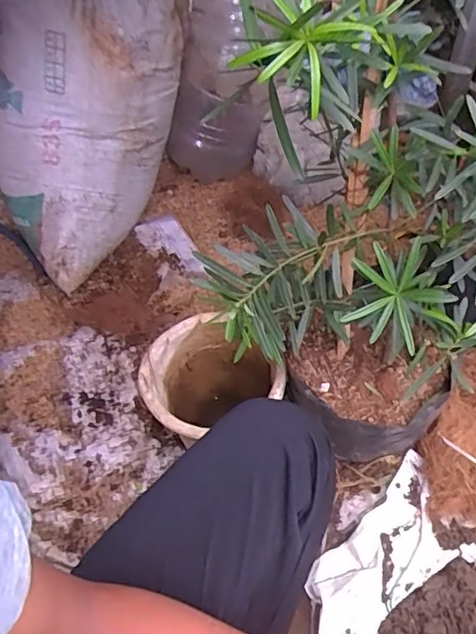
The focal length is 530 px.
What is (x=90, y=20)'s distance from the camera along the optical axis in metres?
0.898

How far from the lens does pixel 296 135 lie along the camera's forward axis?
123.3 centimetres

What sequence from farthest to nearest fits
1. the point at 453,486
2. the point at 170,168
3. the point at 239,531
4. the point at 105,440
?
1. the point at 170,168
2. the point at 105,440
3. the point at 453,486
4. the point at 239,531

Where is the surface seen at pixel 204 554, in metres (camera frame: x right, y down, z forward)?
(-0.028, 0.206, 0.467)

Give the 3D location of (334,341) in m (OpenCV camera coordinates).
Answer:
(0.142, 0.034, 0.756)

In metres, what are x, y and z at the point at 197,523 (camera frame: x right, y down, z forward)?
(-0.035, 0.184, 0.479)

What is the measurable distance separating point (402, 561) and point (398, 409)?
205 mm

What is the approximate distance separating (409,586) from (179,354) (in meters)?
0.488

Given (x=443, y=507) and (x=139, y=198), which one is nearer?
(x=443, y=507)

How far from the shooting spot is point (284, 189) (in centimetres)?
122.9

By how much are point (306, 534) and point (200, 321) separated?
0.482m

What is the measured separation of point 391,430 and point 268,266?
0.946 ft

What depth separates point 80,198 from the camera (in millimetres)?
1097

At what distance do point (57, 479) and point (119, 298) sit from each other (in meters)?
0.399

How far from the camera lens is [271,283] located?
1.975 ft

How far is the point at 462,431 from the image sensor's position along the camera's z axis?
75.9cm

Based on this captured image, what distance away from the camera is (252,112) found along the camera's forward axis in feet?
3.953

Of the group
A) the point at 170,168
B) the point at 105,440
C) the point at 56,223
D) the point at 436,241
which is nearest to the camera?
the point at 436,241

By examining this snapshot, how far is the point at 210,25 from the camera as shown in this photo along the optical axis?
109.7 cm

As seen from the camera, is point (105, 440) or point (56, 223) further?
point (56, 223)

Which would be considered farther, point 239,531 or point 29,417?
point 29,417

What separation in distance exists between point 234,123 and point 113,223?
1.202 ft

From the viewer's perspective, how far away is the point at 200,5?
108.5cm
